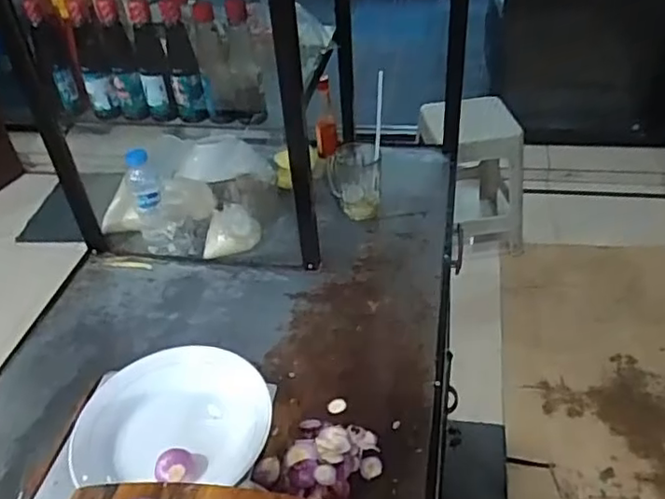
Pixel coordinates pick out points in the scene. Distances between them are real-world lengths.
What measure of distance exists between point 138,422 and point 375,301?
36.8cm

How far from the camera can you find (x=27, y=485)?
0.72m

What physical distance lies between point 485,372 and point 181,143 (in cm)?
117.3

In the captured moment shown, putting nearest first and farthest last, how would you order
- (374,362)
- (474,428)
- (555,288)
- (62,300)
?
(374,362), (62,300), (474,428), (555,288)

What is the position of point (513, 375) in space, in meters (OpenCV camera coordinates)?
(0.540, 0.376, 1.838)

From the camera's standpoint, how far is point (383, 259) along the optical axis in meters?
0.99

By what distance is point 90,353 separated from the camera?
2.798 feet

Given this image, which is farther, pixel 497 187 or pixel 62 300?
pixel 497 187

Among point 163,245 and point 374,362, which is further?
point 163,245

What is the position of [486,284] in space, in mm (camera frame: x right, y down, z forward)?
(528, 122, 2115)

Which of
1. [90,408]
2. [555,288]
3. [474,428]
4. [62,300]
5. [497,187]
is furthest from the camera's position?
[497,187]

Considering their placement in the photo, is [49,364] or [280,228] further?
[280,228]

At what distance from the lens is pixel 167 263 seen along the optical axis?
3.315ft

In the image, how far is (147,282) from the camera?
965mm

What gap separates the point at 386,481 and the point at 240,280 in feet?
1.34

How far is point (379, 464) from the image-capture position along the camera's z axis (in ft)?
2.29

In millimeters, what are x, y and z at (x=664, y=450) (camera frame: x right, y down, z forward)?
(865, 525, 1598)

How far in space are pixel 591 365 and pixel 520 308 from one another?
296 millimetres

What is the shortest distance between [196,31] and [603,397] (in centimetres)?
151.1

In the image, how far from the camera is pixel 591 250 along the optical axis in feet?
7.30

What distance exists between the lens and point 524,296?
208.4 cm

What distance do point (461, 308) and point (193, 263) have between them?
124.3 centimetres

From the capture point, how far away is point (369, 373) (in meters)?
0.81
